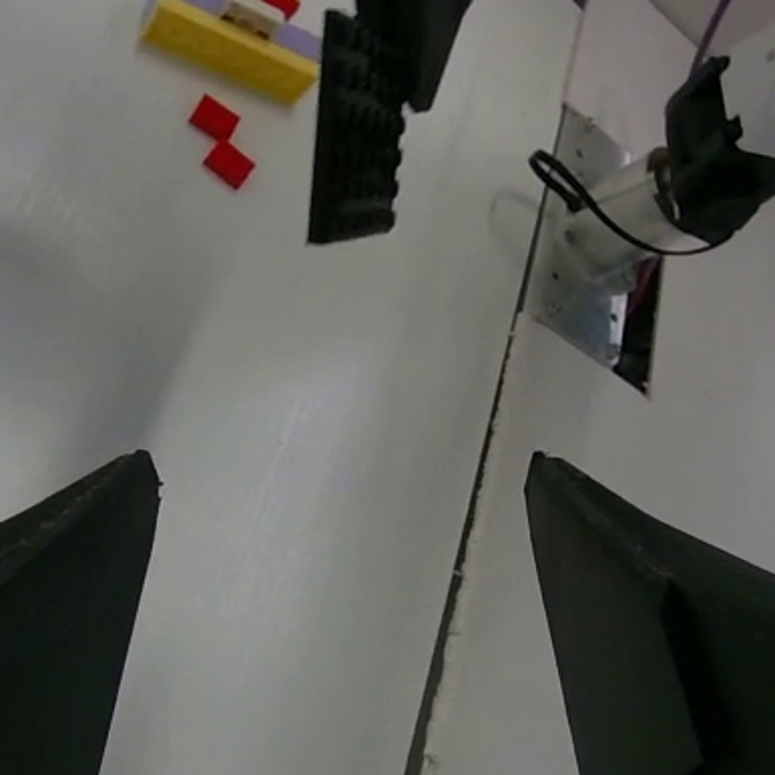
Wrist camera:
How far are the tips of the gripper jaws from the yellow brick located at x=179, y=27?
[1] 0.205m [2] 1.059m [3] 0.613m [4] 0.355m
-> [4] 0.355m
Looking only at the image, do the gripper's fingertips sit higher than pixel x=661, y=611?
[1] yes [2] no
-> [1] yes
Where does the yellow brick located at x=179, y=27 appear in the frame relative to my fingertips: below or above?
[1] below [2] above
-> [2] above
